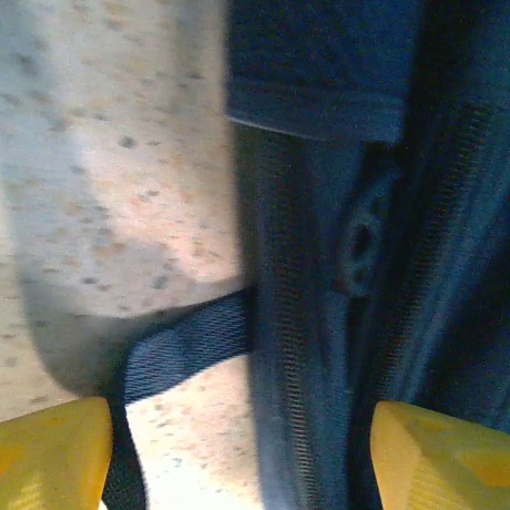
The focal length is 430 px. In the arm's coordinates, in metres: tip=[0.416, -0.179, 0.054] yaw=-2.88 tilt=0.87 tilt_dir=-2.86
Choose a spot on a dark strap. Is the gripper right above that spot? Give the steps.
Dark strap: at (180, 344)
Going straight down, the gripper lands at: (133, 352)
Offset right in the picture: about 0.017 m
Offset up in the picture: about -0.007 m
Picture right, in the arm's axes = (cos(yaw), sin(yaw)) = (cos(-2.88), sin(-2.88)) = (-0.966, -0.259)
Picture up, in the arm's axes = (-sin(yaw), cos(yaw)) = (0.259, -0.966)
Move = offset right * picture right + offset up * picture up = 0.017 * (-0.966, -0.259) + (-0.007) * (0.259, -0.966) = (-0.018, 0.002) m
New position = tip + move = (0.416, -0.179) + (-0.018, 0.002) = (0.398, -0.177) m
Length of the move = sqrt((-0.018)^2 + 0.002^2) = 0.018 m
Lined up (within 0.02 m)? 0.018 < 0.02, so yes
